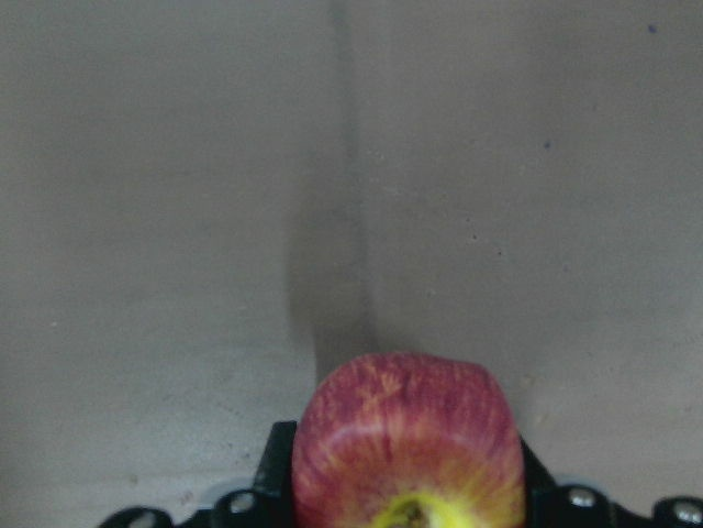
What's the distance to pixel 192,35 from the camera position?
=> 15.5 centimetres
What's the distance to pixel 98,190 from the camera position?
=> 16.0 centimetres
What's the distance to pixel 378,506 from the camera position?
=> 11.1 centimetres
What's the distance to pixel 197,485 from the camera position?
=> 17.0 centimetres
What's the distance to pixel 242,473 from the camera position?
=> 16.9 centimetres
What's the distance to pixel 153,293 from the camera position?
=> 16.3 centimetres
